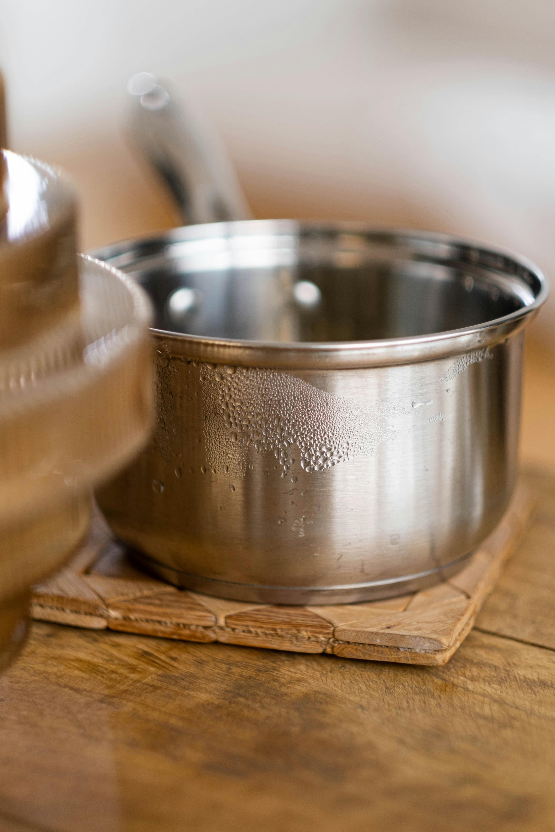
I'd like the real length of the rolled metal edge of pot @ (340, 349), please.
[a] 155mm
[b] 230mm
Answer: a
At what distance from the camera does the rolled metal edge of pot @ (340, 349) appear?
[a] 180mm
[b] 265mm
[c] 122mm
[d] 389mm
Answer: d
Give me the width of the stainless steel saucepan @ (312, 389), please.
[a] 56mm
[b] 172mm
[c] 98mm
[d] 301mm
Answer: b
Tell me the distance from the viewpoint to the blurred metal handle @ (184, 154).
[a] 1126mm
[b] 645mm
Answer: b
